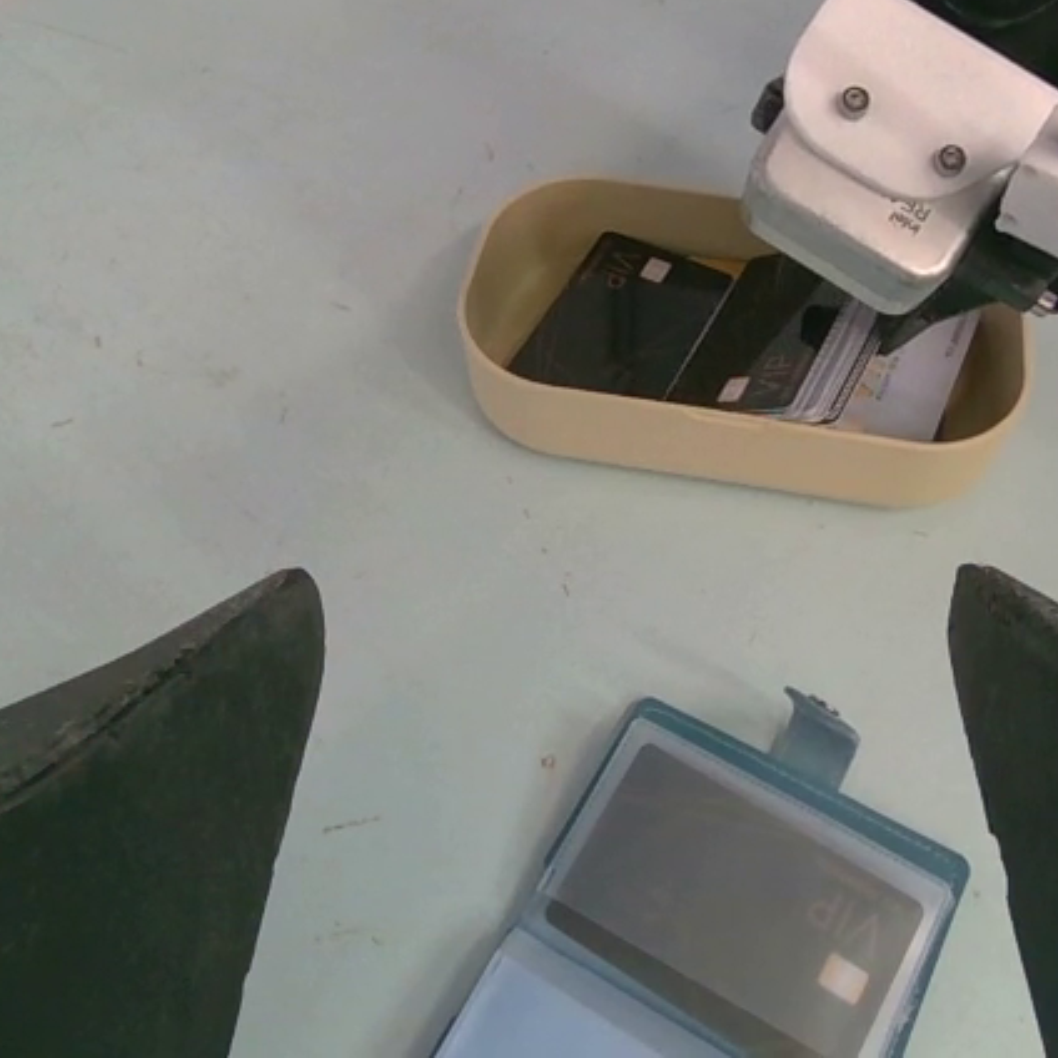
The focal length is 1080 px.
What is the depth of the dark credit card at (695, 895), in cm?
27.2
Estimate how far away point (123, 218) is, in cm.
43.1
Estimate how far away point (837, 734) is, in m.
0.313
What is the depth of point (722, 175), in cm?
45.7
